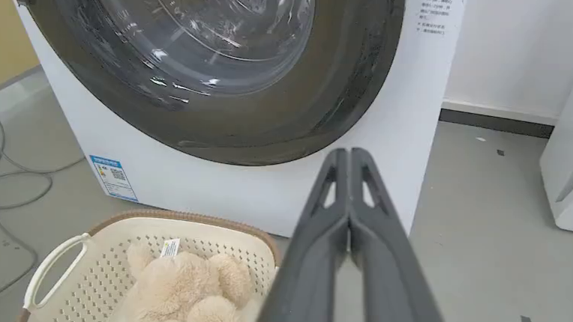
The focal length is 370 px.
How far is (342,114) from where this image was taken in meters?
0.429

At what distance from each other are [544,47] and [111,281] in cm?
98.7

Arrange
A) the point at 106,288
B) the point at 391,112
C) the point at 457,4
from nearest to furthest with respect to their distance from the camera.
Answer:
the point at 457,4
the point at 391,112
the point at 106,288

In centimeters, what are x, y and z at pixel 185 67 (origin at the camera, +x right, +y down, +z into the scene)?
(-14.4, -13.6, 55.4)

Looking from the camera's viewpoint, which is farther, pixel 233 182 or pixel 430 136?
pixel 233 182

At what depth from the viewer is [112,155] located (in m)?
0.715

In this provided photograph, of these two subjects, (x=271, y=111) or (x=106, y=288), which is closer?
(x=271, y=111)

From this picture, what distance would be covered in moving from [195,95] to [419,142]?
1.042ft

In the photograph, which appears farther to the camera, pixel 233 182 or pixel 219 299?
pixel 233 182

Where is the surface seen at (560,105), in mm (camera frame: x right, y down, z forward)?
(691, -140, 833)

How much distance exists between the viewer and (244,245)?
58.9 centimetres

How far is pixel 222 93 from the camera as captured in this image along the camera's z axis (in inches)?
20.91

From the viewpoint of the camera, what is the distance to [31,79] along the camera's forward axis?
122.2 cm

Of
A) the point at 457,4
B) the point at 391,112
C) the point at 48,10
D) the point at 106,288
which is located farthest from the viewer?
the point at 106,288

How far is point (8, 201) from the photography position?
2.902ft

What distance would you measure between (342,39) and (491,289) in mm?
527

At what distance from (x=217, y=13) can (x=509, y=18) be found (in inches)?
26.15

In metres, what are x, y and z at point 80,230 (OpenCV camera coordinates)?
(-0.404, 0.136, 0.802)

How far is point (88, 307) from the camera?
59.0 centimetres

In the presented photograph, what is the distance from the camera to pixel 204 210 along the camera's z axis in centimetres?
73.0

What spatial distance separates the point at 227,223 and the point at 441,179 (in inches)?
20.44

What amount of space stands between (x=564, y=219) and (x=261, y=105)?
0.637 metres

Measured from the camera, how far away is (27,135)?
107.4 centimetres
